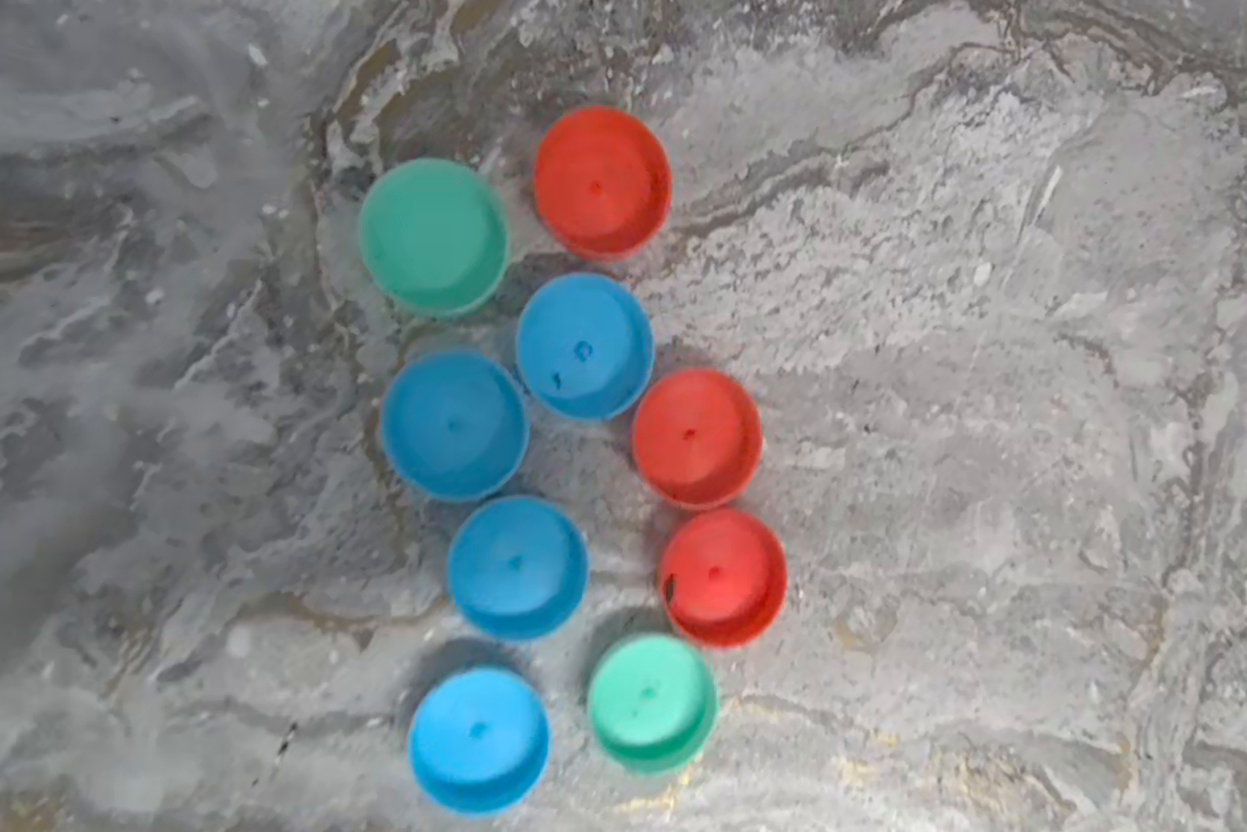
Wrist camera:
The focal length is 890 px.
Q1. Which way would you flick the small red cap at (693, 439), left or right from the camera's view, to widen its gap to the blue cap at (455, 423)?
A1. Right.

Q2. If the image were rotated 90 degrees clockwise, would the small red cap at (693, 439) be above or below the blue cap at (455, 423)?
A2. Below.

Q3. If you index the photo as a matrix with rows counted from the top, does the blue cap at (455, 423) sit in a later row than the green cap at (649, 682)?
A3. No.

